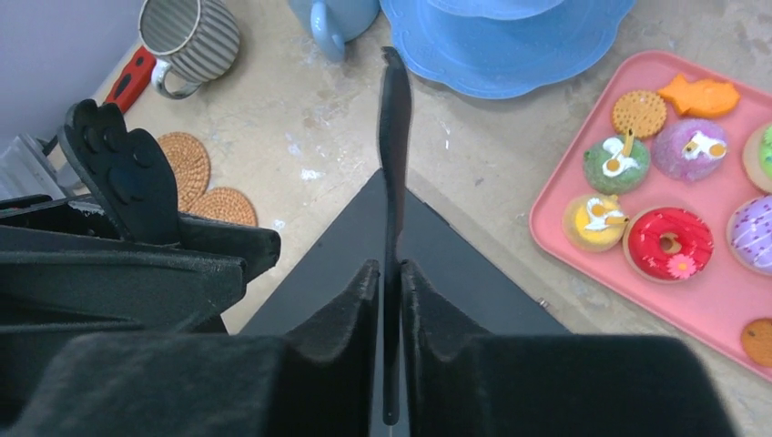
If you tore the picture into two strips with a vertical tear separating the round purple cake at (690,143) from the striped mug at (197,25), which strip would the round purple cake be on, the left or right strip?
right

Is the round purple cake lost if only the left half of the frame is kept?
yes

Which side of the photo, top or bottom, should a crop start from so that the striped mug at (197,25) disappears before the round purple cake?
top

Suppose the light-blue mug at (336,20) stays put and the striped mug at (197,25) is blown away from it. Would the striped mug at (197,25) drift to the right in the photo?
no

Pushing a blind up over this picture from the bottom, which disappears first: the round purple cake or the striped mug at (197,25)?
the round purple cake

